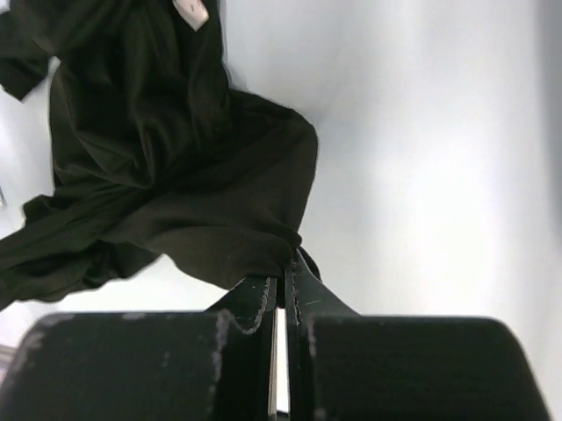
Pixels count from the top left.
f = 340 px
- Is there a black t-shirt in view? Write 1 for yes and 0 for no.
- 1
- What distance is there between the spot at pixel (482, 46) and the spot at pixel (375, 159), in centimetres?
- 10.0 centimetres
- Could you figure out which of the spot at pixel (522, 160) and the spot at pixel (120, 393) is farther away?
- the spot at pixel (522, 160)
